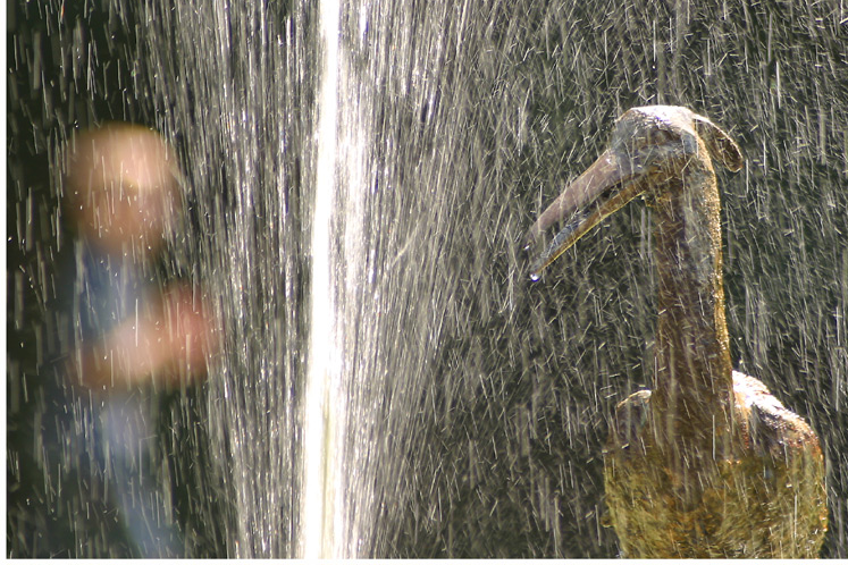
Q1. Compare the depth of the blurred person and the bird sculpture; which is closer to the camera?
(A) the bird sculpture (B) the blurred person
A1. (A)

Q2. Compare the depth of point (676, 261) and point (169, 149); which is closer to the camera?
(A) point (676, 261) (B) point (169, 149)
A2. (A)

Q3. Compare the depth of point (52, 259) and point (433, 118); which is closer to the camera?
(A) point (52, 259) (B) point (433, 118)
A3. (A)

